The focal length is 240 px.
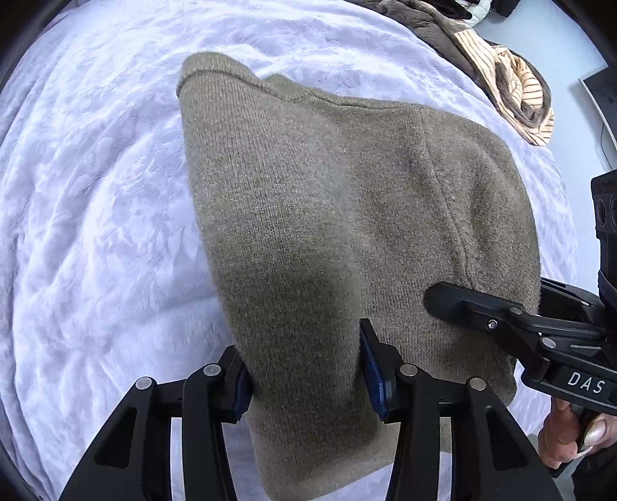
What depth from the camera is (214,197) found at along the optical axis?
86mm

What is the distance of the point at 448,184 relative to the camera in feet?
0.50

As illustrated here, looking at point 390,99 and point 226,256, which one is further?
point 390,99

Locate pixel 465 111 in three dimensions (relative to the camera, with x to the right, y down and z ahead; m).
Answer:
(0.247, -0.241, 0.262)

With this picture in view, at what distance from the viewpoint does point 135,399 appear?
1.91 inches

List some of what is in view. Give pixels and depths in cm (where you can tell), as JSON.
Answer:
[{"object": "white bedspread", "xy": [96, 193]}, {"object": "olive-brown knitted sweater", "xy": [347, 200], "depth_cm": 14.8}]

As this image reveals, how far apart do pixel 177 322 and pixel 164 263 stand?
46mm

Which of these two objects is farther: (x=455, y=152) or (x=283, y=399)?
(x=455, y=152)

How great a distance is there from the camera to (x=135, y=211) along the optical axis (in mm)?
156

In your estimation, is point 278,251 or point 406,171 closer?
point 278,251

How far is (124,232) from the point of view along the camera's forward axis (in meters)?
0.15

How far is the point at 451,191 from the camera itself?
0.501ft

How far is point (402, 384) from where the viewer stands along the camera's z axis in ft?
0.21

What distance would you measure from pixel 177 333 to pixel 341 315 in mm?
135

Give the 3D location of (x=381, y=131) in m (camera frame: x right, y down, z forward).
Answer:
(0.054, -0.099, 0.155)

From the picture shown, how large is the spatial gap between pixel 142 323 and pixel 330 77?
308mm

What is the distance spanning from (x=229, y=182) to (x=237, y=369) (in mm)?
69

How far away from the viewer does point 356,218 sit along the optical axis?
150 mm
